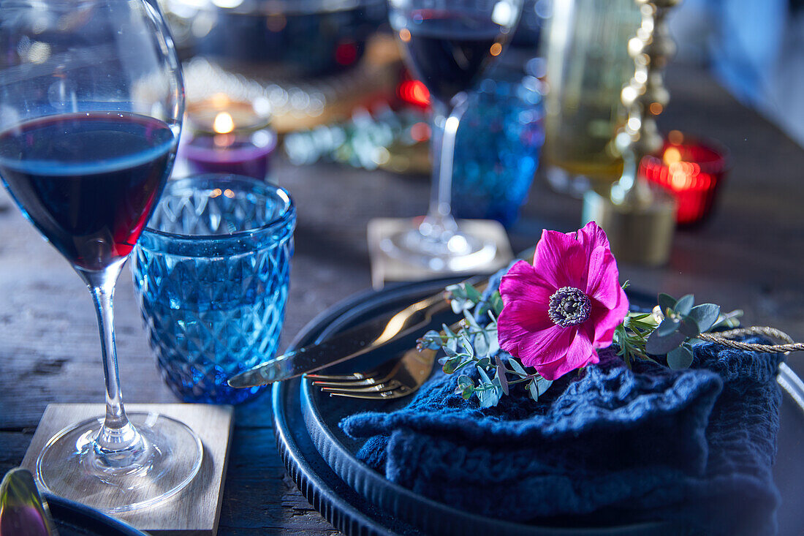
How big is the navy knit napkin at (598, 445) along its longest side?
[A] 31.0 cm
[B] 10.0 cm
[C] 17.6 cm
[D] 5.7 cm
C
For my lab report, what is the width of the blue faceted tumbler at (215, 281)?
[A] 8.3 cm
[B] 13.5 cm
A
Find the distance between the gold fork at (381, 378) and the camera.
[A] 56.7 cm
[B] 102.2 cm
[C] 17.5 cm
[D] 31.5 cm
A
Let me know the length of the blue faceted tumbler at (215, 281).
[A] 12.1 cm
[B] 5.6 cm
A
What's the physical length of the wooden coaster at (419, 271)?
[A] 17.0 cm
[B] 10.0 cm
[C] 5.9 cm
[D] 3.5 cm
B
